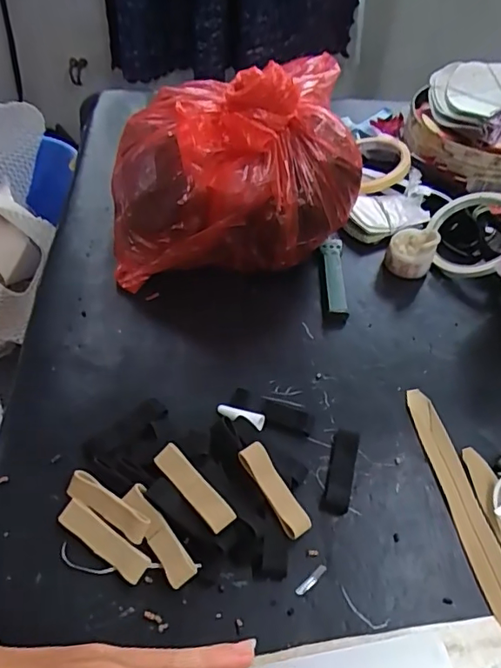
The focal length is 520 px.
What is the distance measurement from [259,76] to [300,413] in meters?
0.245

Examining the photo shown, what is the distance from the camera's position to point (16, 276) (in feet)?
2.310

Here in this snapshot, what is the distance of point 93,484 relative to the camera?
1.055 feet

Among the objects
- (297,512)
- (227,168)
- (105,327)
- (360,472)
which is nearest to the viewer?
(297,512)

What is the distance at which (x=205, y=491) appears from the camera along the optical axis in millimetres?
309

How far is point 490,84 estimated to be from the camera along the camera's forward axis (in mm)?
589

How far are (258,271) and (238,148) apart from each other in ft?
0.412

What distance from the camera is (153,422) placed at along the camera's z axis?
36.1 centimetres

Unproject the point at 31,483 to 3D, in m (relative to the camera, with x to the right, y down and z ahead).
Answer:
(-0.141, 0.096, 0.333)

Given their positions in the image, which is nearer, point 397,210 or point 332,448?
point 332,448

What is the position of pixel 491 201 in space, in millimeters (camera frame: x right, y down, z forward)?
(234, -129, 502)

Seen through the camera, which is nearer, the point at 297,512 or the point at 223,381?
the point at 297,512

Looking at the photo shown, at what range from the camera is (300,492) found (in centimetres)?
34.0

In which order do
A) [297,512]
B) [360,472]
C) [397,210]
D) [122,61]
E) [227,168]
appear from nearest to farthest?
[297,512] → [360,472] → [227,168] → [397,210] → [122,61]

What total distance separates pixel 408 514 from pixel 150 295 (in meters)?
0.271

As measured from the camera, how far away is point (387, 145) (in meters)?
0.601

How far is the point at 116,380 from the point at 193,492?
12.6cm

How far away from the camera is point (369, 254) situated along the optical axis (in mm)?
517

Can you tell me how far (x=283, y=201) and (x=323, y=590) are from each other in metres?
0.277

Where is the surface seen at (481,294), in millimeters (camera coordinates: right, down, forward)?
(218, -37, 489)

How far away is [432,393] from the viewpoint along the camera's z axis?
1.317ft

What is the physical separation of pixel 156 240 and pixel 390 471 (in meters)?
0.260

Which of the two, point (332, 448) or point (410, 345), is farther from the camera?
point (410, 345)
